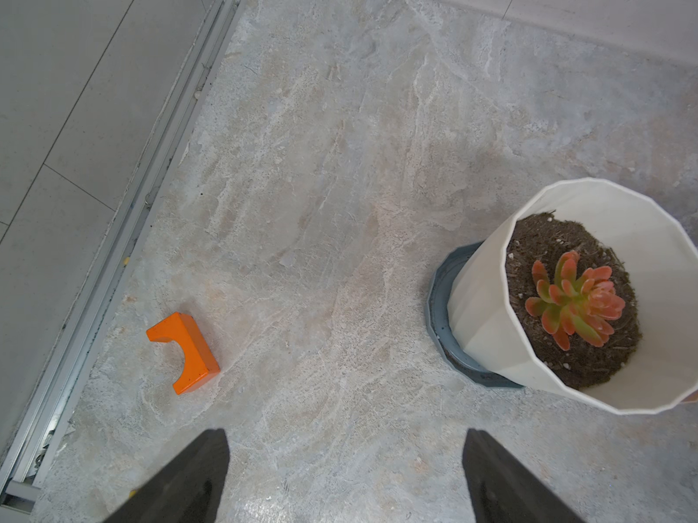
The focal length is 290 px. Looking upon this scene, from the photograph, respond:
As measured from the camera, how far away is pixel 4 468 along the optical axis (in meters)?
0.25

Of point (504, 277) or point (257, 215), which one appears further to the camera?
point (257, 215)

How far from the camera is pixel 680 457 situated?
0.908ft

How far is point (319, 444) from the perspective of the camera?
25.7cm

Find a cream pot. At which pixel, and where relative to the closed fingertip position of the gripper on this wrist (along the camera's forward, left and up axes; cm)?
[480, 326], offset (11.6, -9.5, 1.0)

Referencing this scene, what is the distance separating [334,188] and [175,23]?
0.28 metres

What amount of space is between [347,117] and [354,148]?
40mm

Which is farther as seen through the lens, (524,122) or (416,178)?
(524,122)

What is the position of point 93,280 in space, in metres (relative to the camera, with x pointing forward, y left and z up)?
(0.308, 0.271, -0.019)

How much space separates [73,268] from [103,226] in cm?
5.1

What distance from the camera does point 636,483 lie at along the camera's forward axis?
26.7 centimetres

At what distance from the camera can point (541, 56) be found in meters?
0.40

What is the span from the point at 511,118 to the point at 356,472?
409mm

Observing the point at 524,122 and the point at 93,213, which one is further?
the point at 524,122

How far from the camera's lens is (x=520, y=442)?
269mm

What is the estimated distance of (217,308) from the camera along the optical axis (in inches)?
11.19

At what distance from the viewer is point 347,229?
1.036 feet

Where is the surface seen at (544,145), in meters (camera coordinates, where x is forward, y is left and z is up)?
(0.362, -0.238, 0.131)

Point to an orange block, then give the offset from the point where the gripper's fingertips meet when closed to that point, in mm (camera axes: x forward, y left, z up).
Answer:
(183, 352), offset (152, 140, -18)
